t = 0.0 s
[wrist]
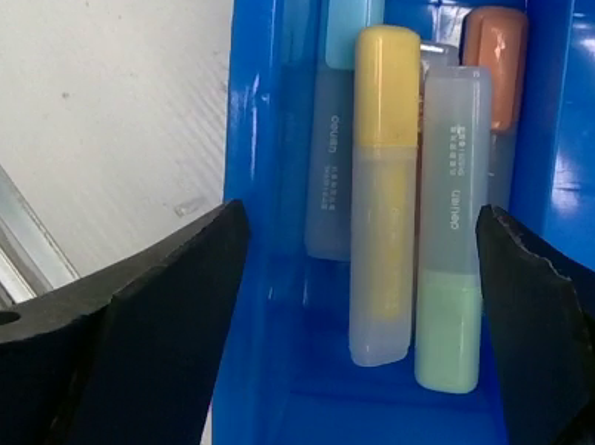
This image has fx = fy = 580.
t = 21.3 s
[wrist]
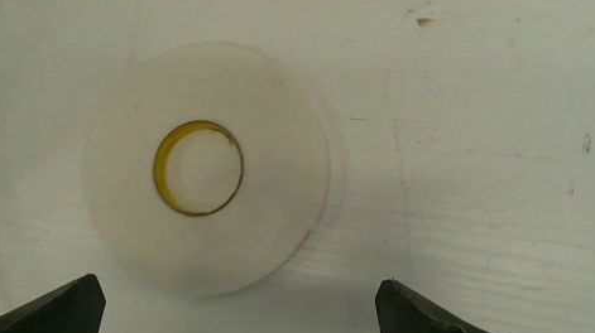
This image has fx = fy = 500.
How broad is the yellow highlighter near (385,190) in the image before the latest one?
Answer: Approx. 0.8 inches.
